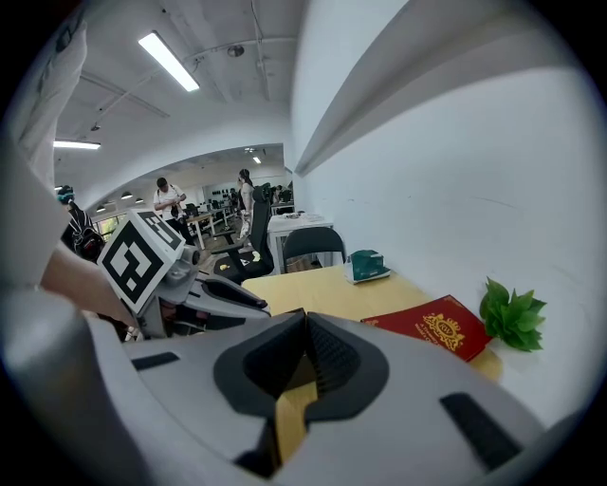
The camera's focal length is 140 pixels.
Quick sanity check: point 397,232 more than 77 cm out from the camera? no
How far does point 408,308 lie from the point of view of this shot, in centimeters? 34 cm
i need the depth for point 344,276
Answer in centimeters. 54 cm
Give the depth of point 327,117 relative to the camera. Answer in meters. 0.67 m
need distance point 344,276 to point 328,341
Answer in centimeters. 50 cm
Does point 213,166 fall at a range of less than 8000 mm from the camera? yes
